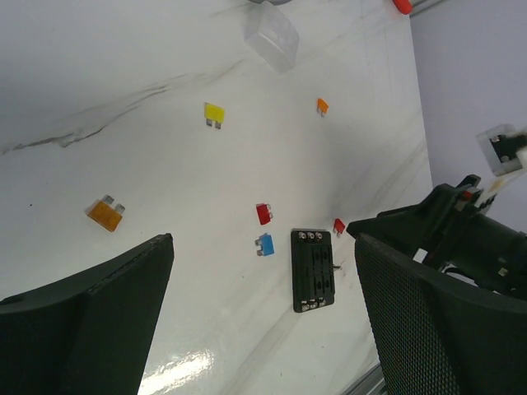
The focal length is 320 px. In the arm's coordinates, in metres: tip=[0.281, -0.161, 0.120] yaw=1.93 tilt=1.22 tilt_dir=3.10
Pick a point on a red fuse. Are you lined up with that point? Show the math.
Red fuse: at (262, 209)
Spot straight below the gripper: (138, 243)
Gap right in the image ~ 0.121 m
Gap up in the image ~ 0.036 m
Image right, in the arm's axes = (cos(yaw), sin(yaw)) = (cos(1.93), sin(1.93)) = (-0.352, 0.936)
Image up, in the arm's axes = (-sin(yaw), cos(yaw)) = (-0.936, -0.352)
Move = gap right * image right + gap up * image up = 0.121 * (-0.352, 0.936) + 0.036 * (-0.936, -0.352) = (-0.076, 0.101) m
New position = tip + move = (0.281, -0.161) + (-0.076, 0.101) = (0.205, -0.060) m
Distance to move = sqrt((-0.076)**2 + 0.101**2) = 0.126 m
Lined up (within 0.02 m)? 0.126 >= 0.02, so no
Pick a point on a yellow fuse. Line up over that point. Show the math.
Yellow fuse: at (215, 114)
Spot straight below the gripper: (138, 243)
Gap right in the image ~ 0.063 m
Gap up in the image ~ 0.116 m
Image right, in the arm's axes = (cos(yaw), sin(yaw)) = (cos(1.93), sin(1.93)) = (-0.352, 0.936)
Image up, in the arm's axes = (-sin(yaw), cos(yaw)) = (-0.936, -0.352)
Move = gap right * image right + gap up * image up = 0.063 * (-0.352, 0.936) + 0.116 * (-0.936, -0.352) = (-0.131, 0.018) m
New position = tip + move = (0.281, -0.161) + (-0.131, 0.018) = (0.150, -0.143) m
Distance to move = sqrt((-0.131)**2 + 0.018**2) = 0.132 m
Lined up before moving (within 0.02 m)? 0.132 >= 0.02, so no
